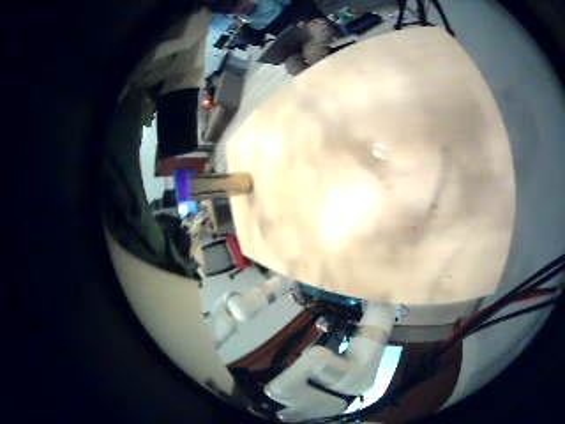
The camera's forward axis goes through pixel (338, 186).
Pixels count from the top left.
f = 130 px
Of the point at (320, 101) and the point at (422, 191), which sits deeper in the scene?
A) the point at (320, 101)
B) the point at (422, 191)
A) the point at (320, 101)
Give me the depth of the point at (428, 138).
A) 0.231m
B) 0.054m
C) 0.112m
A) 0.231m
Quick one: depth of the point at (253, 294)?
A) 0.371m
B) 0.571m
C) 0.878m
A) 0.371m
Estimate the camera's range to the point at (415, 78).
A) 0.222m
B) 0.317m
A) 0.222m
